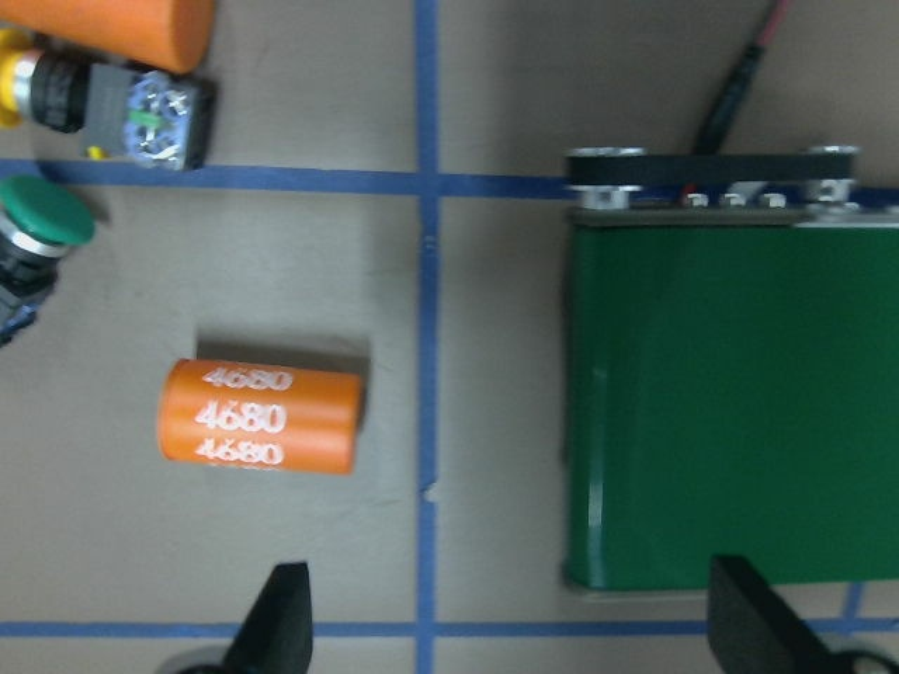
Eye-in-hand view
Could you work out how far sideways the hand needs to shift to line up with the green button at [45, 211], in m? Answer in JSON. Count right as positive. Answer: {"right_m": -0.178}
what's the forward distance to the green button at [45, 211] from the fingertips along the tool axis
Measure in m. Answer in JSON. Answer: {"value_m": 0.112}
